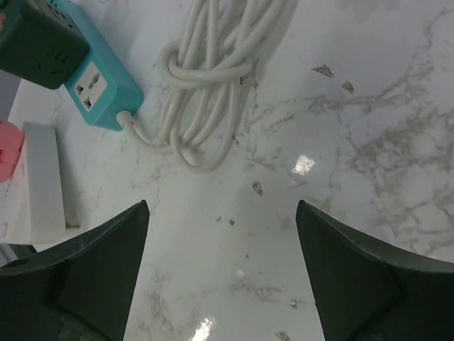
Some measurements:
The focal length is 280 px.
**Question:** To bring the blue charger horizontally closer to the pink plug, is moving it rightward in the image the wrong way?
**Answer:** yes

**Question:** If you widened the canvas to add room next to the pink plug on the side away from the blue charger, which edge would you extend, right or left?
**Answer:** left

